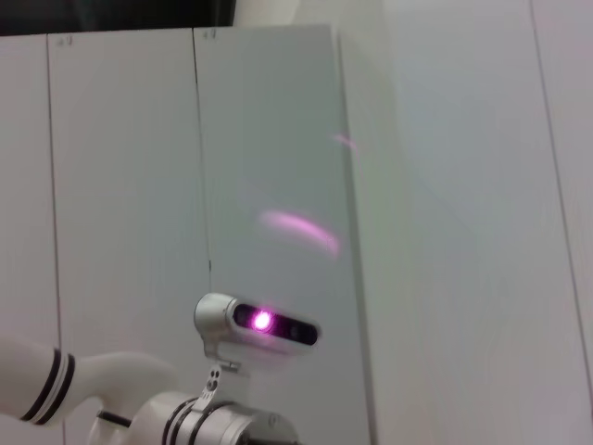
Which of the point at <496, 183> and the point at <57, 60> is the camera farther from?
point at <57, 60>
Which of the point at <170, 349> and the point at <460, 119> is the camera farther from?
point at <170, 349>
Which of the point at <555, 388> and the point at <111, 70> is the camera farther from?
point at <111, 70>
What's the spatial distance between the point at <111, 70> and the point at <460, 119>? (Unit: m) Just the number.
0.89
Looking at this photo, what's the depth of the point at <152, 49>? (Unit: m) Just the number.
1.35
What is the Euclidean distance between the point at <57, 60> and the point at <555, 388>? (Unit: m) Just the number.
1.24
